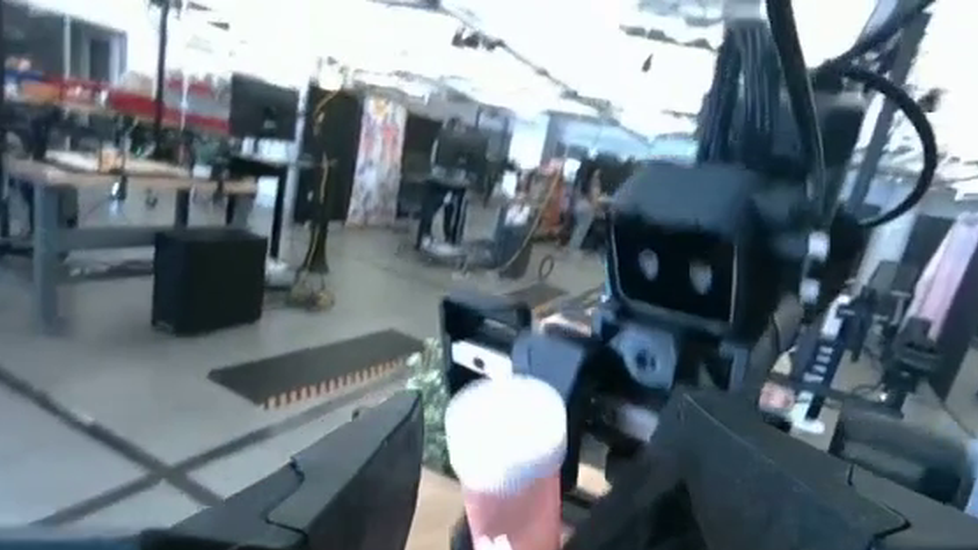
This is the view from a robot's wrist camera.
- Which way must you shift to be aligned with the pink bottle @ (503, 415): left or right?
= left
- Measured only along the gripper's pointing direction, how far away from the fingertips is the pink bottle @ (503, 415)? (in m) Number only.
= 0.019
